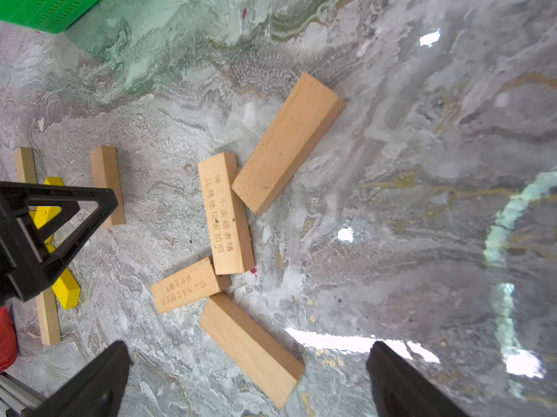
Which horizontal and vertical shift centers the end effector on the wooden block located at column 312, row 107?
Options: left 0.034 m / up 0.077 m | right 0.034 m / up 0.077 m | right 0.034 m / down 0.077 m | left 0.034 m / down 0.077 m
right 0.034 m / up 0.077 m
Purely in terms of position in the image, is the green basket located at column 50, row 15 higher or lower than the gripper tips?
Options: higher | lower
higher
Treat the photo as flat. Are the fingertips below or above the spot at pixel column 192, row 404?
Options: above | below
above
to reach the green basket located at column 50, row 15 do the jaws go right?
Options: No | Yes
No
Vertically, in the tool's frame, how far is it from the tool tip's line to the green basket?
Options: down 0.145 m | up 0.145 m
up 0.145 m
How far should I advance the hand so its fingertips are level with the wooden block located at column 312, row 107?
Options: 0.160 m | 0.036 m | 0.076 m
0.076 m
